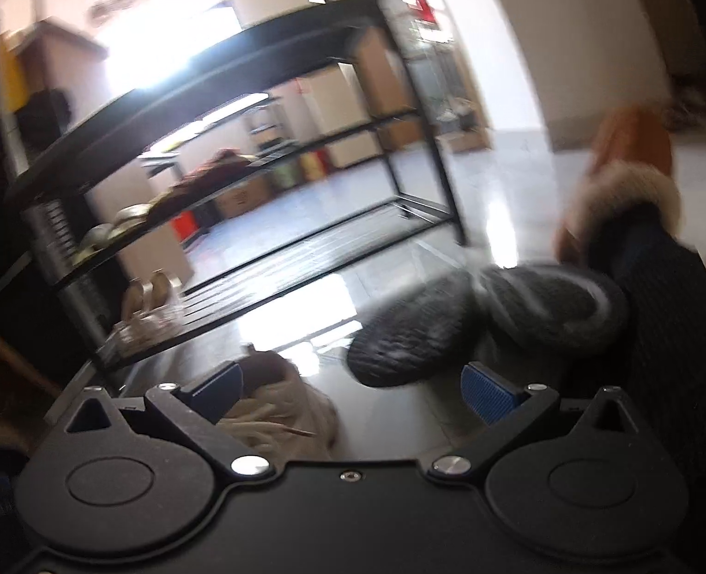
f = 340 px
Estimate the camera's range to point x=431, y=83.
245.9 cm.
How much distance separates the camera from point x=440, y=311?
28.1 cm.
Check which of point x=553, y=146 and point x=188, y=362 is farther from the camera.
Point x=553, y=146.
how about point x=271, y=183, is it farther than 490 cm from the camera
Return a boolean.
False
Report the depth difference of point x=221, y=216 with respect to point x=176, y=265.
173.3 cm.
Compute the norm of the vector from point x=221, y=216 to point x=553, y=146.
267.8 cm.
